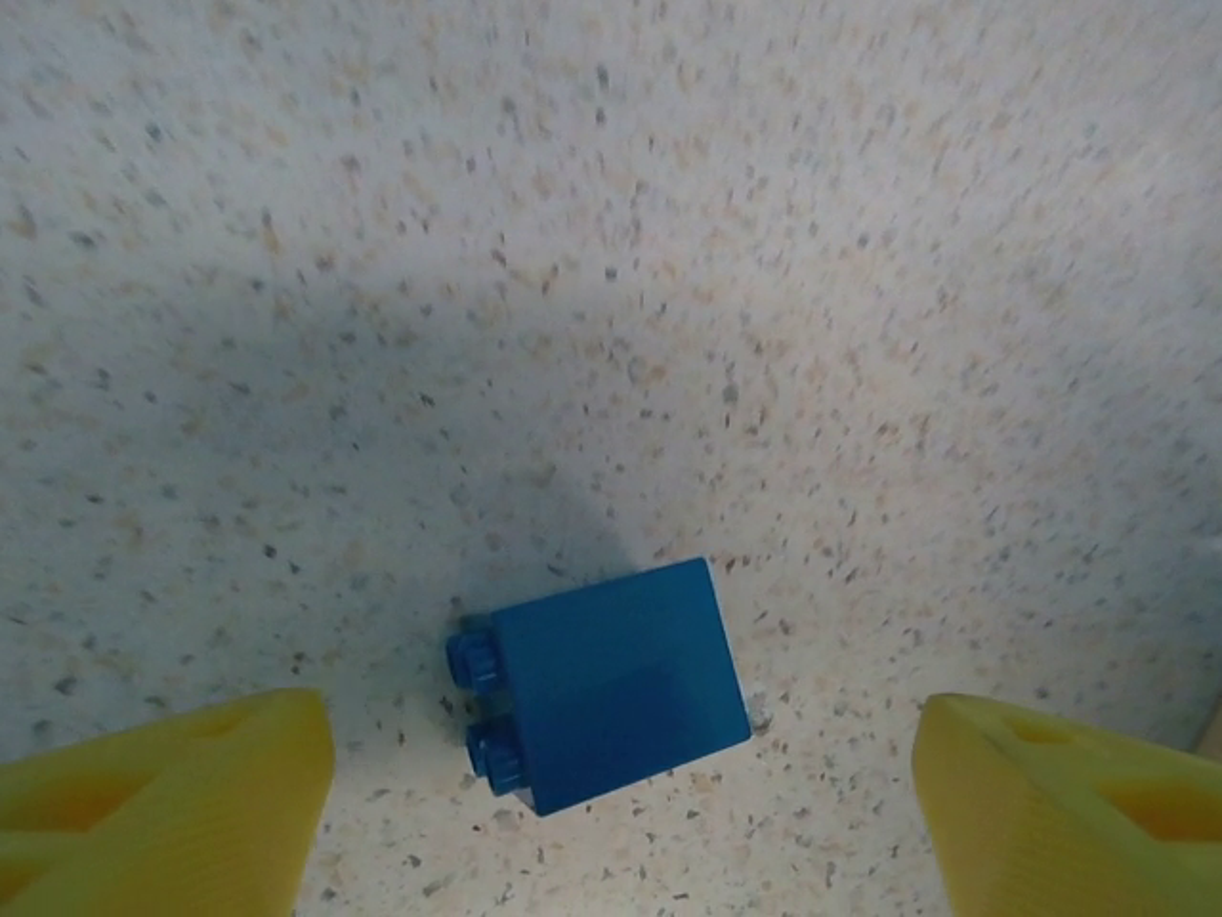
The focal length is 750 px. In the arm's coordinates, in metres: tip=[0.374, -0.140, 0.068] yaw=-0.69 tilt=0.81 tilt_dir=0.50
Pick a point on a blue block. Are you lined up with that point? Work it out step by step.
Blue block: pixel (604, 682)
Spot straight below the gripper: (565, 716)
Error right in the image: about 0.006 m
Error up in the image: about 0.005 m
Image right, in the arm's axes = (cos(yaw), sin(yaw)) = (cos(-0.69), sin(-0.69)) = (0.771, -0.637)
Image up, in the arm's axes = (-sin(yaw), cos(yaw)) = (0.637, 0.771)
Move = error right * image right + error up * image up = 0.006 * (0.771, -0.637) + 0.005 * (0.637, 0.771) = (0.008, 0.000) m
Target = tip + move = (0.374, -0.140) + (0.008, 0.000) = (0.382, -0.140) m
Distance to move = sqrt(0.008^2 + 0.000^2) = 0.008 m
Lined up (within 0.02 m)? 0.008 < 0.02, so yes
